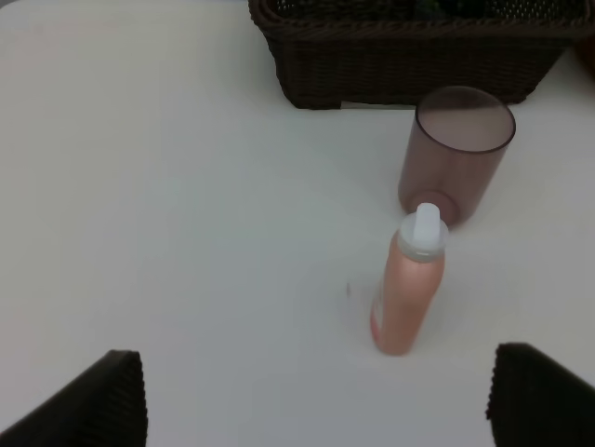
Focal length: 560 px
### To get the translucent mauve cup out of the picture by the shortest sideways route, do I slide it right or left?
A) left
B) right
B

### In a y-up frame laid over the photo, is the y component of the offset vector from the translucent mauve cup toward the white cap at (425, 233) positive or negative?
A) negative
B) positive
A

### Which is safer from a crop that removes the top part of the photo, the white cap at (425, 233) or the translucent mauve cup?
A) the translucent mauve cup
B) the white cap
B

